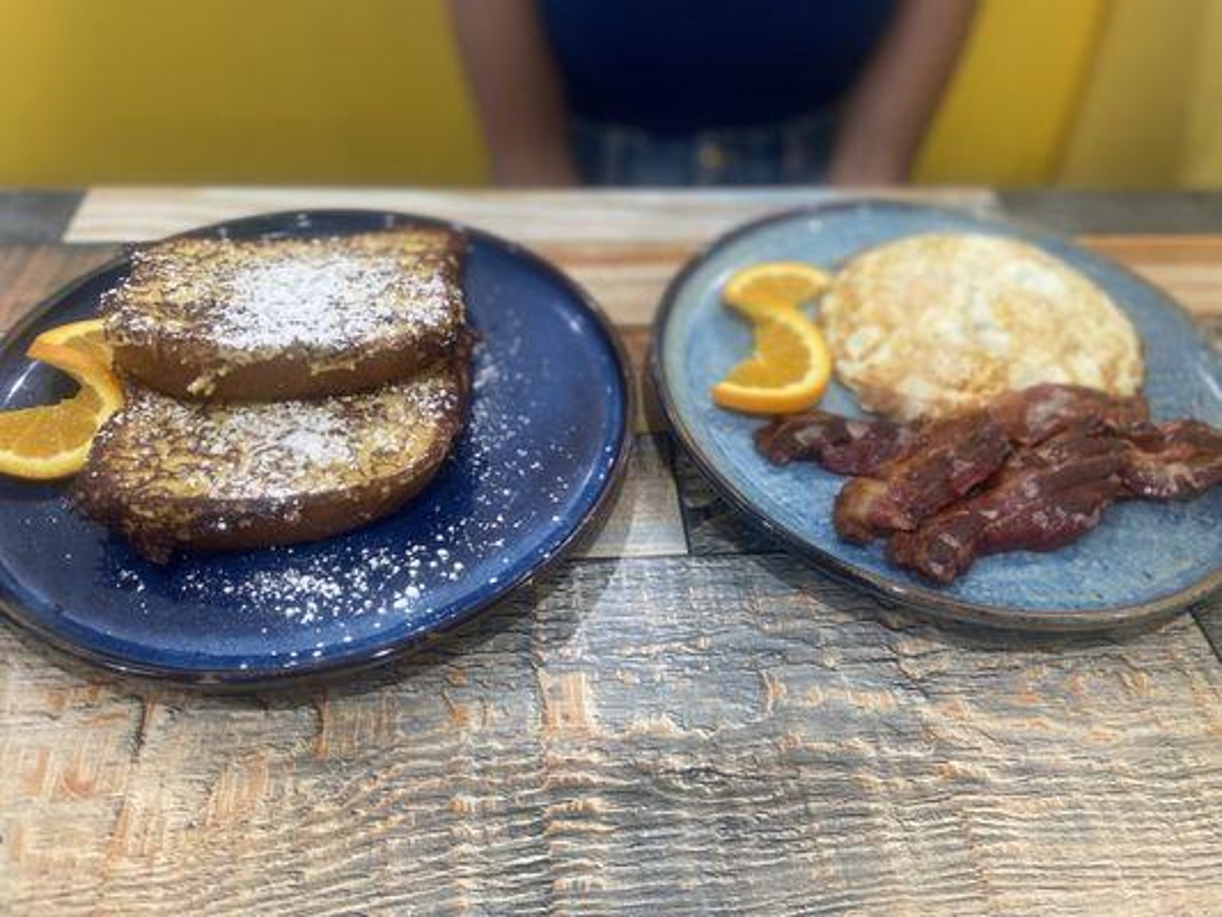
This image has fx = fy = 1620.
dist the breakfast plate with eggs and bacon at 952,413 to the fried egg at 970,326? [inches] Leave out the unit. 1.9
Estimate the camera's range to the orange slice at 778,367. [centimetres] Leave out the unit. 69.8
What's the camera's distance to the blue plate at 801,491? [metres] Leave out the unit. 0.655
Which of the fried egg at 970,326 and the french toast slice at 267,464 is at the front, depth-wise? french toast slice
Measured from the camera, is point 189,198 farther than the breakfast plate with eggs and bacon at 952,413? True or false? True
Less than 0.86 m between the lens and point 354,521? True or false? True
